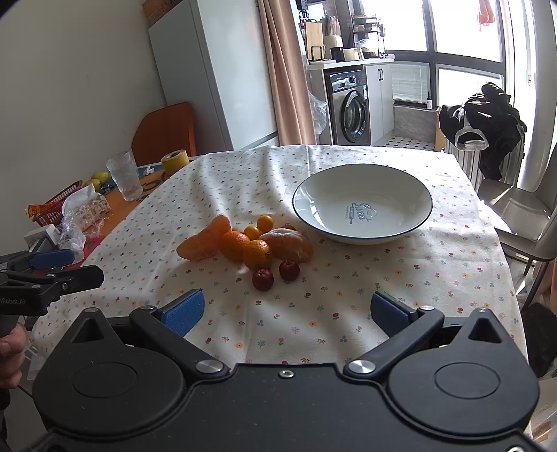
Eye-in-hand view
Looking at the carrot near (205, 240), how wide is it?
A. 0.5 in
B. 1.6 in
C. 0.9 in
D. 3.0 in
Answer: B
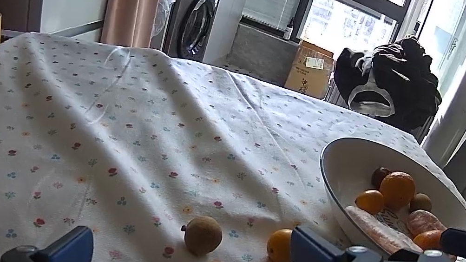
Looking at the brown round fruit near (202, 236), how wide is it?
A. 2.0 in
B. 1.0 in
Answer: B
